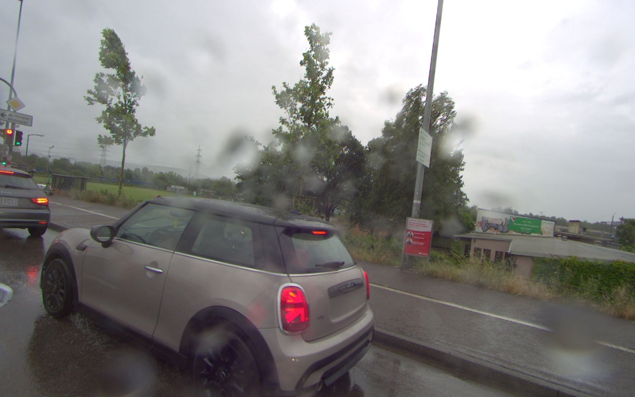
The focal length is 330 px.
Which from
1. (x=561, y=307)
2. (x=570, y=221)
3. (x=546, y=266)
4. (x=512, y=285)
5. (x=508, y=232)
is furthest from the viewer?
(x=570, y=221)

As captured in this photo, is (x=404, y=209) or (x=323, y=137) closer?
(x=323, y=137)

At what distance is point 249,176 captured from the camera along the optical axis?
142ft

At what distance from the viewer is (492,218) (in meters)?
50.8

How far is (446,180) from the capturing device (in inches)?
1415

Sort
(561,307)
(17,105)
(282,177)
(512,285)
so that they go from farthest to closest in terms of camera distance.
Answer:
(282,177) → (17,105) → (512,285) → (561,307)

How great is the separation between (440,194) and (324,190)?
13133mm

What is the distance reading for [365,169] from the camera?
38.6 m

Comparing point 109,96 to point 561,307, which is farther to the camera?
point 109,96

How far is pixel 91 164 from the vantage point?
20658mm

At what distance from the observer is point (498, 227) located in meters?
50.2

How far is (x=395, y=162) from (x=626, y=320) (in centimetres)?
2729

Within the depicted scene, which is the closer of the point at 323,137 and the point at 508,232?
the point at 323,137

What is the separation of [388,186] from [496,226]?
85.3 ft

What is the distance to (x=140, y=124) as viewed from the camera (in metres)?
17.9

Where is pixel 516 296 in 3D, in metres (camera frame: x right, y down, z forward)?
(4.02, 1.75, 6.64)

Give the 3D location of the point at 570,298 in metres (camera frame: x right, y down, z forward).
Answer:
(5.15, 1.79, 6.68)

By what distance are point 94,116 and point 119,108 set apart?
4.46 metres

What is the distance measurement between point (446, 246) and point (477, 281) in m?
45.7

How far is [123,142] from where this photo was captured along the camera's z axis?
17109 millimetres

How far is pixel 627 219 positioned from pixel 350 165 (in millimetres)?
69678

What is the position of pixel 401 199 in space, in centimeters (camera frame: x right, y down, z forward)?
(836, -77, 3298)

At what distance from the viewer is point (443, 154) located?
34.3 metres
